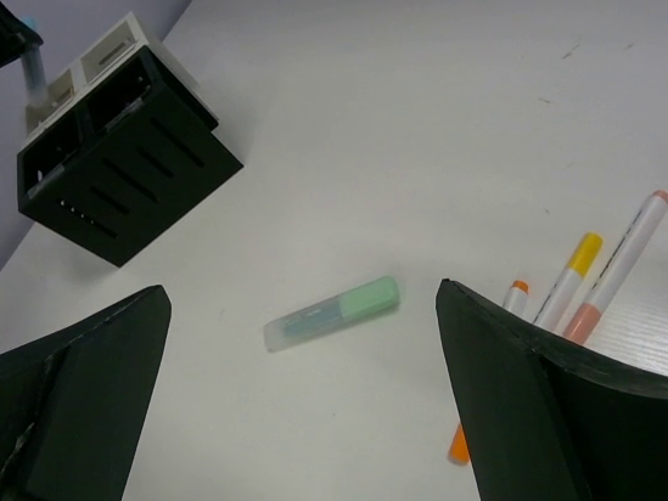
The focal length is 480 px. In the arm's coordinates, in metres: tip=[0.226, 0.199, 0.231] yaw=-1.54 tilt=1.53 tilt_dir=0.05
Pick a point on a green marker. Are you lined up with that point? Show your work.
Green marker: at (334, 314)
Where the gripper would land if it went straight down: (468, 442)
Offset right in the picture ≈ -0.079 m
Offset up in the picture ≈ 0.099 m
Picture right, in the arm's axes = (cos(yaw), sin(yaw)) = (cos(-1.54), sin(-1.54)) = (0.031, -1.000)
Picture up, in the arm's axes = (-sin(yaw), cos(yaw)) = (1.000, 0.031)
Move = offset right * picture right + offset up * picture up = -0.079 * (0.031, -1.000) + 0.099 * (1.000, 0.031) = (0.097, 0.082) m
New position = tip + move = (0.226, 0.199) + (0.097, 0.082) = (0.323, 0.281) m
Distance to move = sqrt(0.097^2 + 0.082^2) = 0.127 m
Lined up (within 0.02 m)? 0.127 >= 0.02, so no
